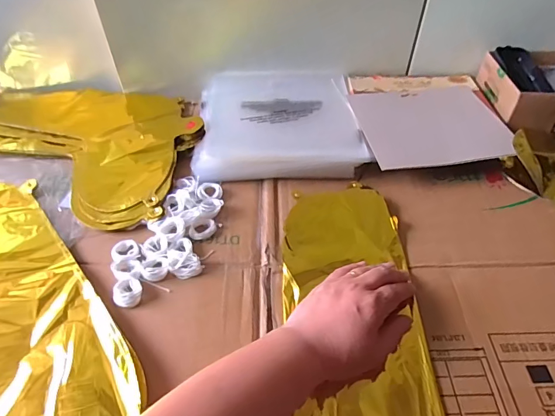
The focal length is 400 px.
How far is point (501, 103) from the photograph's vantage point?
579mm

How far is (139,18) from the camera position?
2.029 ft

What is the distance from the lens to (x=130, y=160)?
1.753ft

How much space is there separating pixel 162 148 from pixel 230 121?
3.93 inches

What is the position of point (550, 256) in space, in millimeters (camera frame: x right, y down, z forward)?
(298, 53, 441)

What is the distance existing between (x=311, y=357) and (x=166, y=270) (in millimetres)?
185

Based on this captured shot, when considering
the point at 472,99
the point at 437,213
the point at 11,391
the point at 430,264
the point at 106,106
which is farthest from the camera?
the point at 106,106

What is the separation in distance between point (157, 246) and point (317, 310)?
7.70 inches

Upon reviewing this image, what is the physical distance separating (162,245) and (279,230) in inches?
5.16

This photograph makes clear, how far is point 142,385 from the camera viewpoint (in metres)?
0.33

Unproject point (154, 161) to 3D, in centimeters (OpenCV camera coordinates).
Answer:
(-16.2, -6.1, 52.8)

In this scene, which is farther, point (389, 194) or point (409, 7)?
point (409, 7)

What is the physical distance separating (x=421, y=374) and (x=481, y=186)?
0.28 m

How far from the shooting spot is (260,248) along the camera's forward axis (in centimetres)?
44.8

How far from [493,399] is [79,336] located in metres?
0.37

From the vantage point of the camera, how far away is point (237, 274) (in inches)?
16.64

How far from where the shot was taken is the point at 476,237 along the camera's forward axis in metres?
0.46

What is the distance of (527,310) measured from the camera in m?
0.40

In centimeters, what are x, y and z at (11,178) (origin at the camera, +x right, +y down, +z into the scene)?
(-34.8, -3.9, 52.8)

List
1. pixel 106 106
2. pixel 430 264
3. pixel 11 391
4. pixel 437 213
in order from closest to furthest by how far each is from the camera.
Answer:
1. pixel 11 391
2. pixel 430 264
3. pixel 437 213
4. pixel 106 106

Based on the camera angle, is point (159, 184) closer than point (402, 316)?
No

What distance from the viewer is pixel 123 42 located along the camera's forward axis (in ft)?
2.03

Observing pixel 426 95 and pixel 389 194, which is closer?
pixel 389 194
